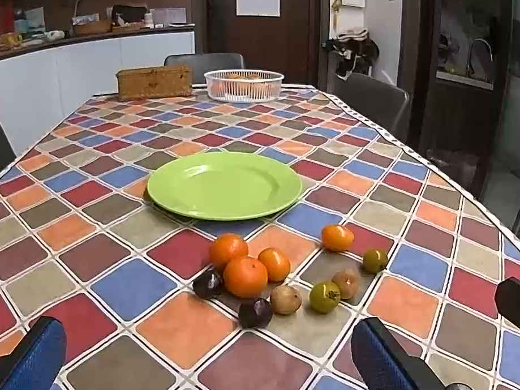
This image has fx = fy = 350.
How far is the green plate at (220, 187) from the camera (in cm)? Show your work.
Physical span: about 21.8 cm
Edge pixels: (147, 185), (301, 185)
Span in pixels = 301 - 147 = 154 px
Distance = focal length * physical span / span in pixels = 350 * 21.8 / 154 = 49.5 cm
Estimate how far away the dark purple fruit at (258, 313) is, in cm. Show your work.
Physical span: about 2.9 cm
Edge pixels: (238, 313), (273, 313)
Span in pixels = 273 - 238 = 35 px
Distance = focal length * physical span / span in pixels = 350 * 2.9 / 35 = 29.0 cm
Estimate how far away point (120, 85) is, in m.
1.085
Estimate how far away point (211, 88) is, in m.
1.053
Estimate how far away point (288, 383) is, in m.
0.238
